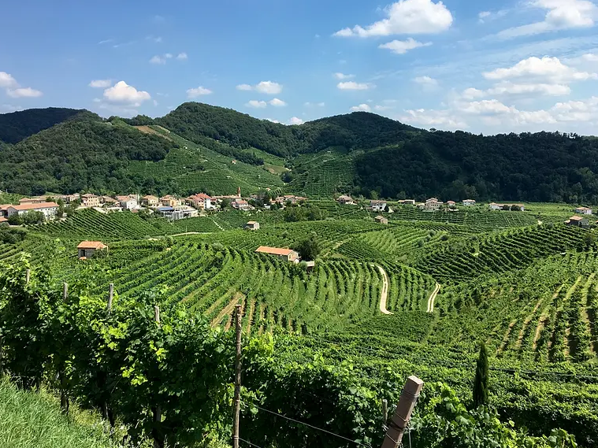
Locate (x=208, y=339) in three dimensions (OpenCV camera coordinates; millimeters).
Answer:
(-1474, 1890, 5888)

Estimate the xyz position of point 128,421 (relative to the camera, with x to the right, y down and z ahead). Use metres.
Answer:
(-2.82, 3.28, 5.97)

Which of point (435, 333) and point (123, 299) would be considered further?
point (435, 333)

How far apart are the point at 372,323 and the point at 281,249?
22058 millimetres

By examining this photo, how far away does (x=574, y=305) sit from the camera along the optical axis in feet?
90.6

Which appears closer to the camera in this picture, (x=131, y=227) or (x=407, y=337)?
(x=407, y=337)

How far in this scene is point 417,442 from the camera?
5.40 metres

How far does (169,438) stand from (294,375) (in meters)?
2.26

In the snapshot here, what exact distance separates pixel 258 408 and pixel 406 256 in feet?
172

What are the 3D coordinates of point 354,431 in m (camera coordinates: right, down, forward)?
(0.86, 3.24, 5.62)

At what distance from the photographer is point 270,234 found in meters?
64.2

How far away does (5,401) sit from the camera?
4.72 m

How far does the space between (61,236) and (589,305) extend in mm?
69012

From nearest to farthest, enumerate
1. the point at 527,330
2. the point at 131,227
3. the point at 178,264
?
1. the point at 527,330
2. the point at 178,264
3. the point at 131,227

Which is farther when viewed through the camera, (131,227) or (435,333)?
(131,227)

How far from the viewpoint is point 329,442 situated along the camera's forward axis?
5.93 metres

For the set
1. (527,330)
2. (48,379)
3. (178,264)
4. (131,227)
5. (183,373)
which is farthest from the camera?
(131,227)

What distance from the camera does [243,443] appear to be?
6676 millimetres

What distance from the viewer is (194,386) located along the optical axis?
5.77 metres

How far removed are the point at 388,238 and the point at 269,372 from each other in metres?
61.6

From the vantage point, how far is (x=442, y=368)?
58.2ft

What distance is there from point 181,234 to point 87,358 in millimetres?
70945

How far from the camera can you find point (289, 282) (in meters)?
40.5
